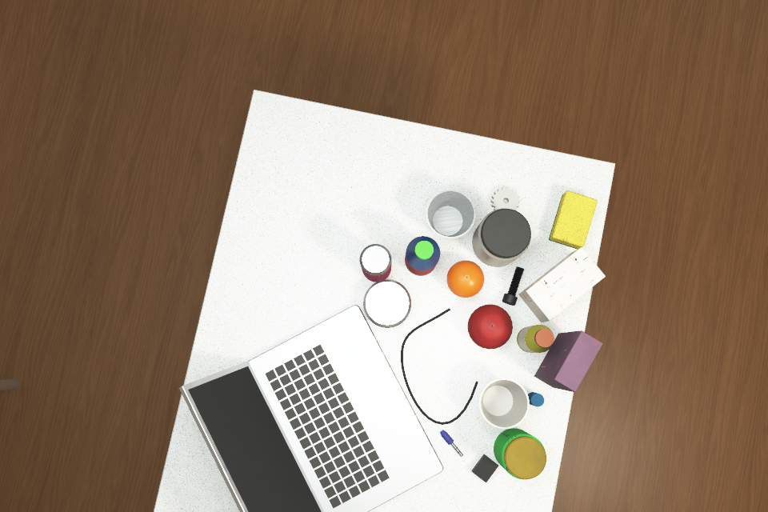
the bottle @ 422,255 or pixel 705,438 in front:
the bottle @ 422,255
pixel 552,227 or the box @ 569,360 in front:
the box @ 569,360
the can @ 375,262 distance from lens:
1.4 m
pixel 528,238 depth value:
1.4 m
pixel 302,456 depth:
1.4 m
